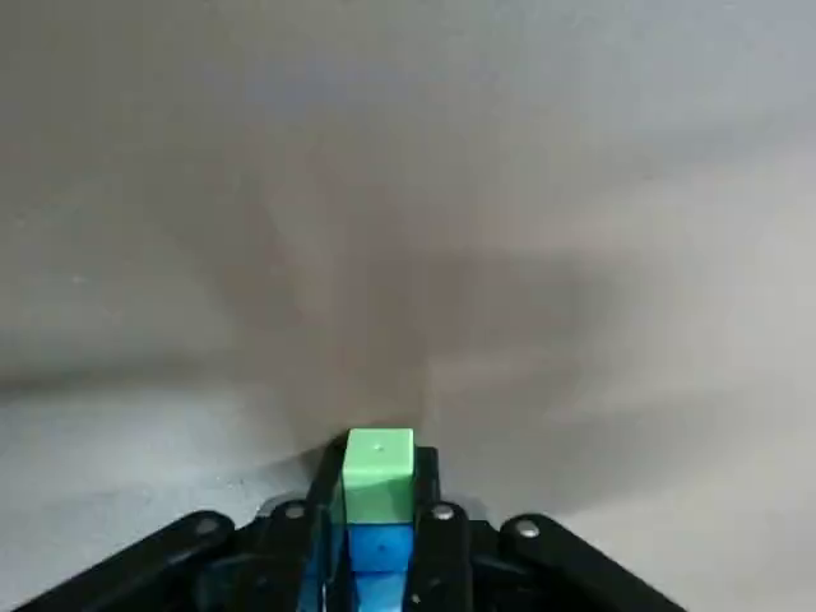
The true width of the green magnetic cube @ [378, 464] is 1.8 cm.
